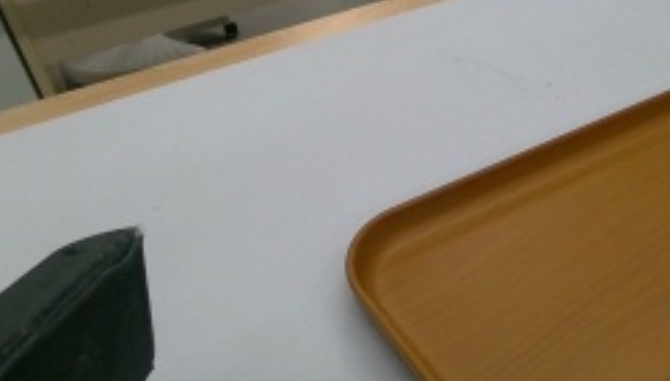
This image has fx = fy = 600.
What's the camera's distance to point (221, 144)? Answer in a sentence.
The camera is separated from point (221, 144) by 32.3 centimeters.
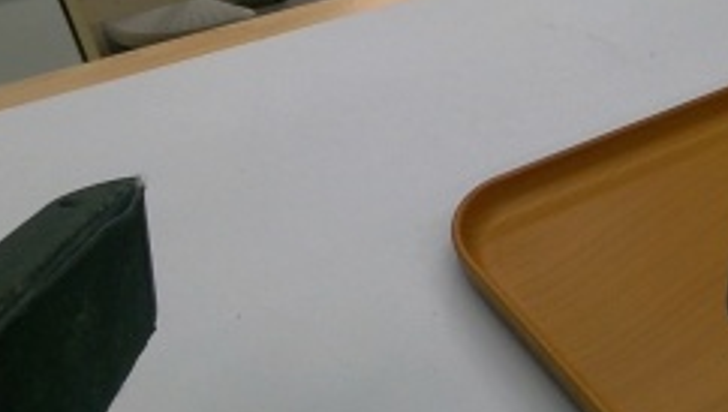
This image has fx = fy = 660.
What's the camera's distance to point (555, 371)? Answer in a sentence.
The camera is separated from point (555, 371) by 18.1 centimeters.
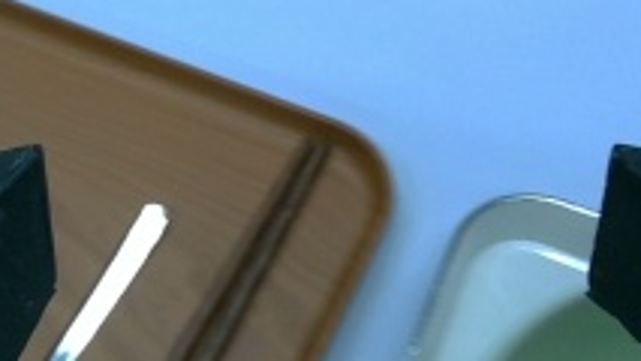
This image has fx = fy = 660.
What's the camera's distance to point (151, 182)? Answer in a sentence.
The camera is separated from point (151, 182) by 24.5 centimeters.
